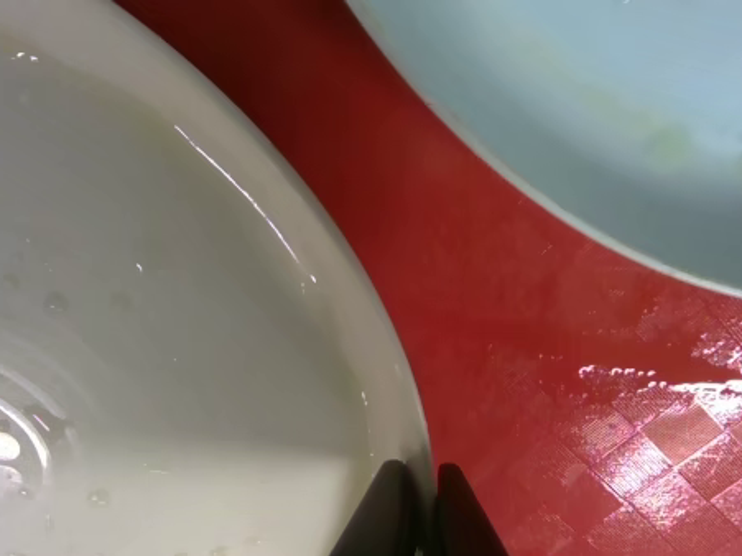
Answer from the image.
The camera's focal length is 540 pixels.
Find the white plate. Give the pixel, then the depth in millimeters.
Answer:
(x=145, y=329), 96 mm
